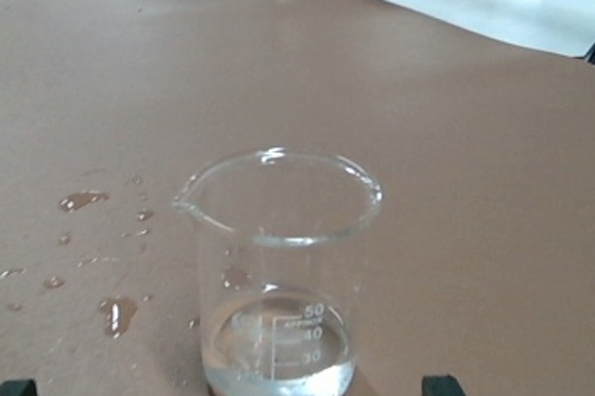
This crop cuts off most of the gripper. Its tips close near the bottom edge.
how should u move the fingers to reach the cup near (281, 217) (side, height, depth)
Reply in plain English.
Getting the fingertips onto the cup near (281, 217) requires moving 0.5 inches to the right, 1.4 inches up and 1.5 inches forward.
